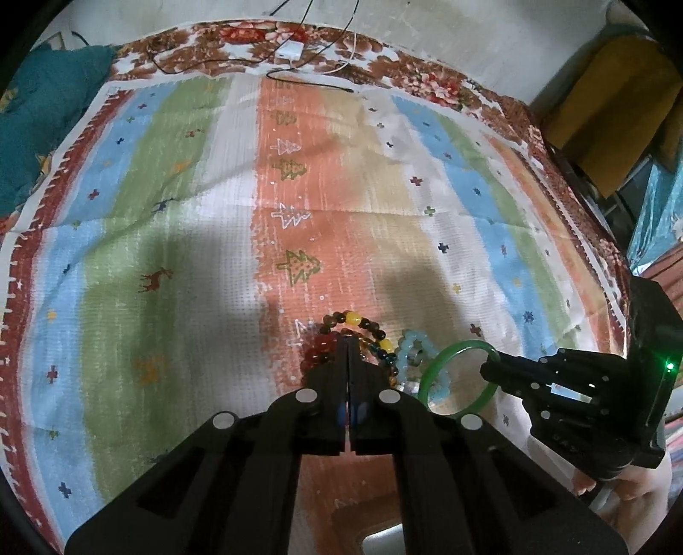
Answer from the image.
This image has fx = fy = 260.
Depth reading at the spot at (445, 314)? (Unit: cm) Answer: From where the picture was taken, the spot at (445, 314) is about 27.7 cm away.
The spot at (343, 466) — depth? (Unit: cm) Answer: Measured from the camera, the spot at (343, 466) is 17.7 cm away.
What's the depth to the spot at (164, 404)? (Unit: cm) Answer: The depth of the spot at (164, 404) is 15.2 cm.
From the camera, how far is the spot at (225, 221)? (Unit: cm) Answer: Seen from the camera, the spot at (225, 221) lies at a depth of 24.4 cm.
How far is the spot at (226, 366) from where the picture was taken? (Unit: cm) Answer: Measured from the camera, the spot at (226, 366) is 18.6 cm away.
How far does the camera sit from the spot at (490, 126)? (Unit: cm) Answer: The range from the camera to the spot at (490, 126) is 71.4 cm.
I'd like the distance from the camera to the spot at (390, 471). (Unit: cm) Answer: Along the camera's viewing axis, the spot at (390, 471) is 18.5 cm out.
